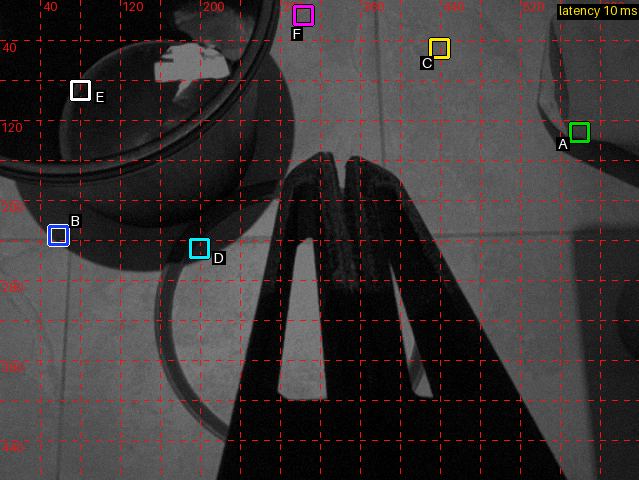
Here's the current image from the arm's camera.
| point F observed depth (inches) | 28 |
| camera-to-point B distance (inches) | 26 |
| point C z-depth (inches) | 28 |
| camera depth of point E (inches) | 27 |
